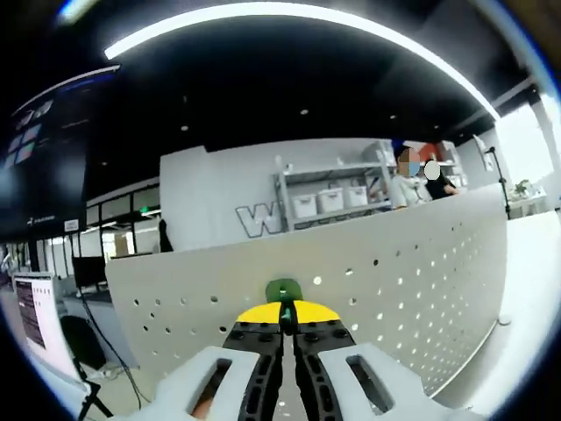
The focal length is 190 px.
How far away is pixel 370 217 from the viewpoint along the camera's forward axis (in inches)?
5.44

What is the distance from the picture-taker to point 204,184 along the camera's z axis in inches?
97.14

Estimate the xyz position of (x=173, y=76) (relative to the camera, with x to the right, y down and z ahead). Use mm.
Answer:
(-1131, -1421, 1253)

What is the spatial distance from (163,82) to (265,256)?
220.1 centimetres

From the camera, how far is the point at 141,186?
2.846 meters

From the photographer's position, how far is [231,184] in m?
2.621

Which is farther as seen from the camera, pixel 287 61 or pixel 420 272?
pixel 287 61

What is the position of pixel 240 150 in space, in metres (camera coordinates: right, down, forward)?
(-0.665, -1.009, 2.723)

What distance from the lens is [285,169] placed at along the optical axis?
219.7cm

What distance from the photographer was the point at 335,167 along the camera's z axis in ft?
7.335

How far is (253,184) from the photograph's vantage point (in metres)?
2.663

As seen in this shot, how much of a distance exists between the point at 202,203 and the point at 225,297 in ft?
8.359

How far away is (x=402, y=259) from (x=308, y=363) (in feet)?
0.435

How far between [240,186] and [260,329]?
8.773 feet

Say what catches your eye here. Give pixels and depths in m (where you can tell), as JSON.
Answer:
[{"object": "white perforated mounting plate", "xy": [412, 263], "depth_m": 0.139}, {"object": "white counter", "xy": [535, 289]}, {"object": "small green hook", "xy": [284, 290], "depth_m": 0.118}]

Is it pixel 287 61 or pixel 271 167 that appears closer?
pixel 287 61

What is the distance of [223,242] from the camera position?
8.116ft

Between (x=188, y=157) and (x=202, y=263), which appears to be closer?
(x=202, y=263)
